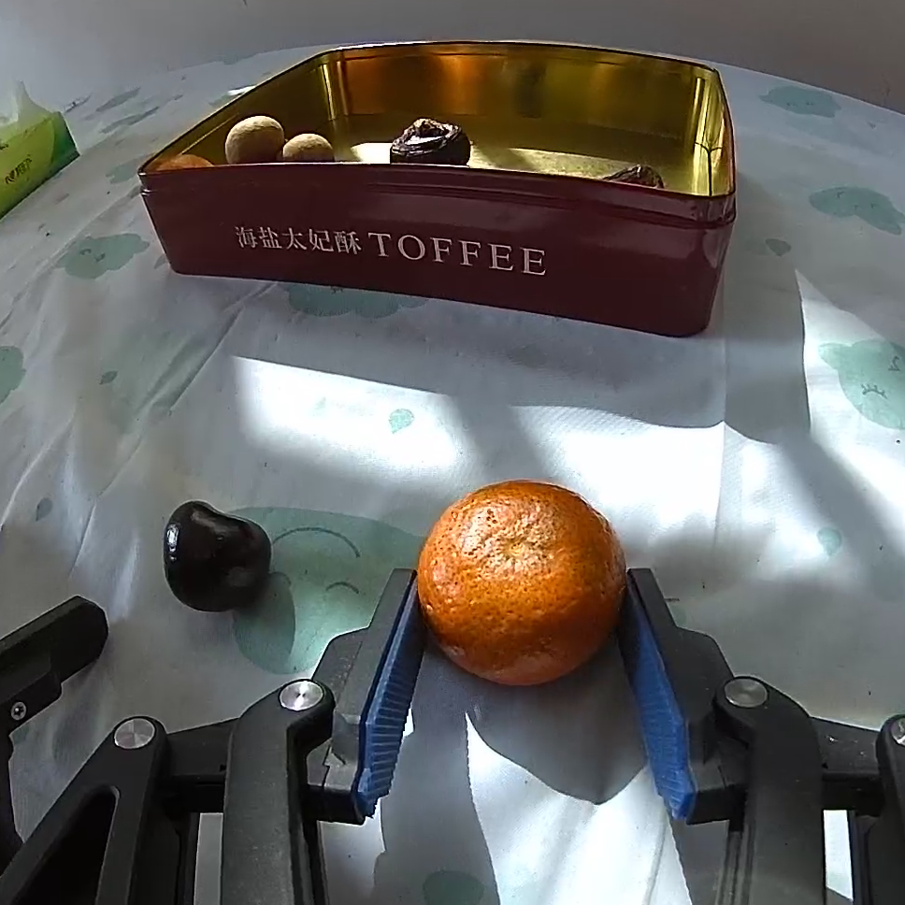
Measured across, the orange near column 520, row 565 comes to 0.04 m.
